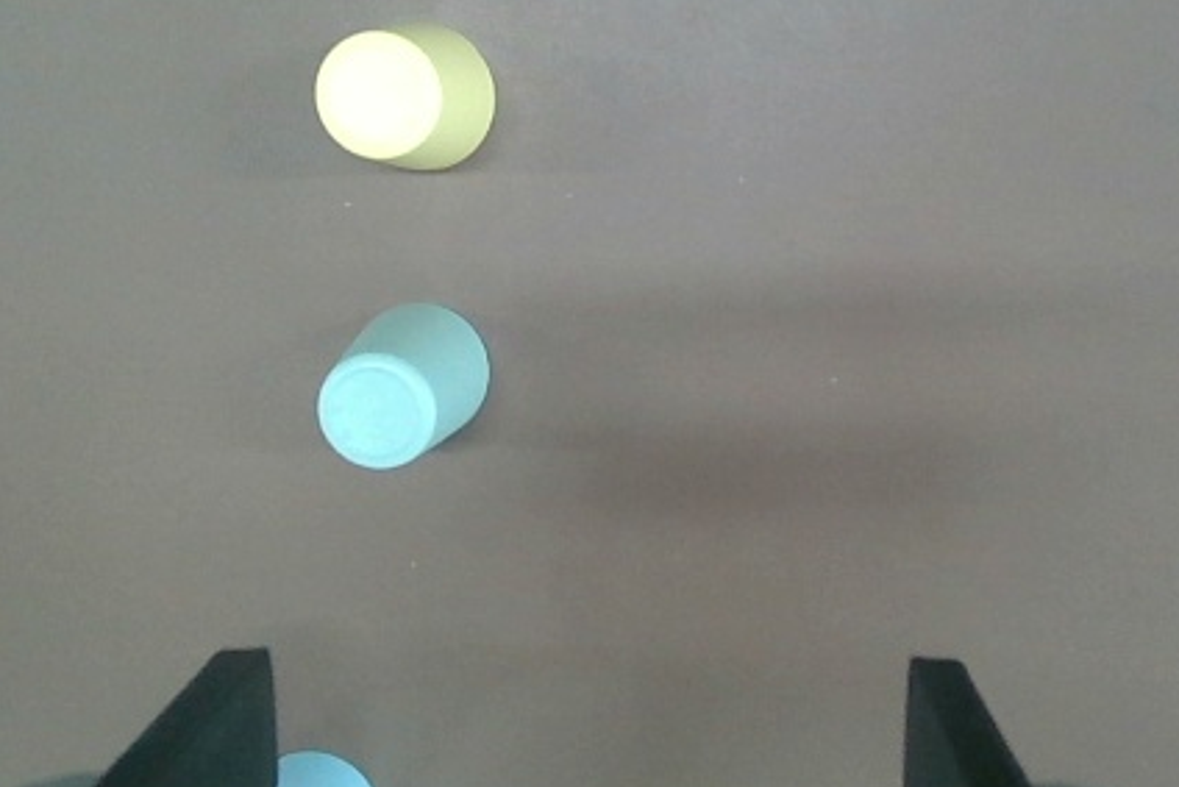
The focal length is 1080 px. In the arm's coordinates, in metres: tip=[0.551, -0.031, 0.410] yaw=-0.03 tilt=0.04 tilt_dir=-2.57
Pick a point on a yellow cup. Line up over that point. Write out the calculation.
Yellow cup: at (407, 101)
Where the gripper would land: (671, 294)
Offset right in the picture ≈ -0.114 m
Offset up in the picture ≈ 0.100 m
Picture right, in the arm's axes = (cos(yaw), sin(yaw)) = (cos(-0.03), sin(-0.03)) = (1.000, -0.030)
Picture up, in the arm's axes = (-sin(yaw), cos(yaw)) = (0.030, 1.000)
Move = offset right * picture right + offset up * picture up = -0.114 * (1.000, -0.030) + 0.100 * (0.030, 1.000) = (-0.111, 0.103) m
Target = tip + move = (0.551, -0.031) + (-0.111, 0.103) = (0.440, 0.072) m
Distance to move = sqrt((-0.111)^2 + 0.103^2) = 0.151 m
Lined up to begin with (within 0.02 m)? 0.151 >= 0.02, so no
